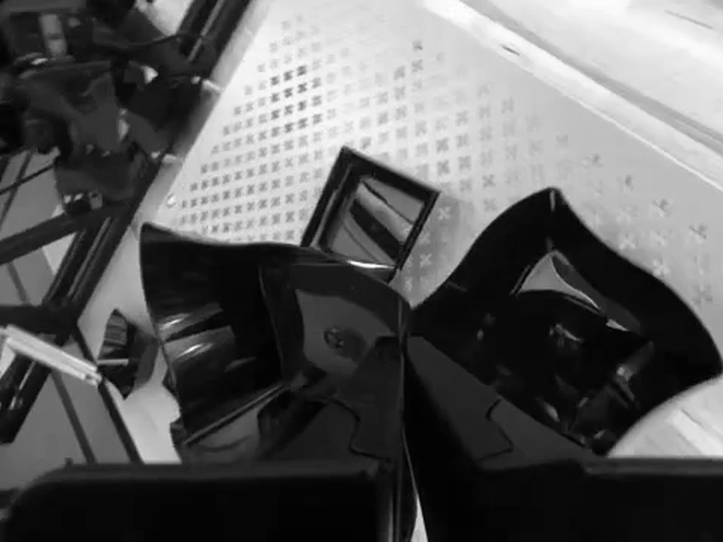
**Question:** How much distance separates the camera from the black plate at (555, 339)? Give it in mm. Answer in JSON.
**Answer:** {"value_mm": 185}

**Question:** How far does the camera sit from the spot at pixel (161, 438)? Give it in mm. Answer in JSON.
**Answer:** {"value_mm": 593}

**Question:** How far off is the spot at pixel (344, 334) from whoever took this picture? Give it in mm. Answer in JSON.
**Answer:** {"value_mm": 137}

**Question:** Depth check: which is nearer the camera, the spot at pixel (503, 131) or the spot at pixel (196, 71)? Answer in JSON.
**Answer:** {"value": "spot at pixel (503, 131)"}

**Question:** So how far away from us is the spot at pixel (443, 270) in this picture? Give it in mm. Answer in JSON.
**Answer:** {"value_mm": 239}

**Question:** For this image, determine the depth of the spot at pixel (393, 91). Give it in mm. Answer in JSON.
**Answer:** {"value_mm": 262}

